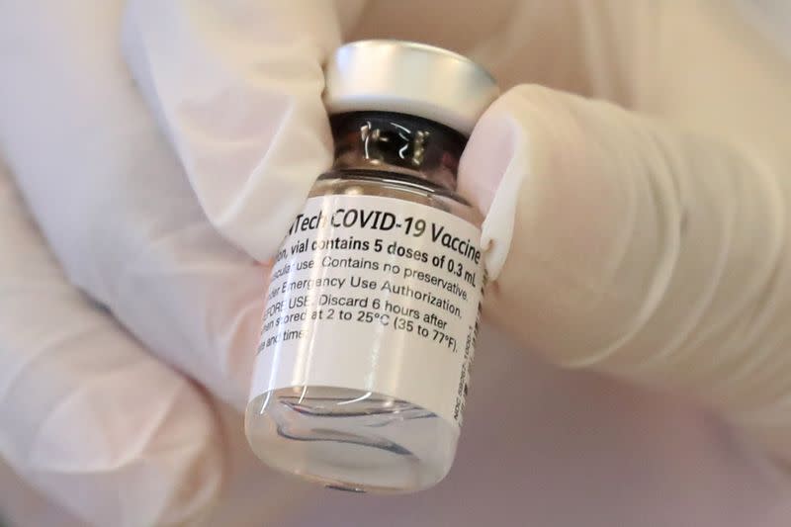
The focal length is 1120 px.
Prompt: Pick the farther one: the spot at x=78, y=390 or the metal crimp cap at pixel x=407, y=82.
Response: spot at x=78, y=390

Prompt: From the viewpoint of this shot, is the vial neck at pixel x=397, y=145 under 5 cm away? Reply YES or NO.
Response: NO

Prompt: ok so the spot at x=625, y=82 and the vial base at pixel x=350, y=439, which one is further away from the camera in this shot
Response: spot at x=625, y=82

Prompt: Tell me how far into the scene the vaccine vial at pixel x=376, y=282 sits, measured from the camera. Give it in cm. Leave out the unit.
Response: 8.1

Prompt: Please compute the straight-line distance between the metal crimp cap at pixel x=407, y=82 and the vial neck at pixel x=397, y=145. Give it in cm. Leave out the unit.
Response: 0.5

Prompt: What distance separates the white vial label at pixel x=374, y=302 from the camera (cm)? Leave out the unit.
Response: 8.1

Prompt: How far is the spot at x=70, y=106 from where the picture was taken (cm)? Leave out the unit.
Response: 11.1

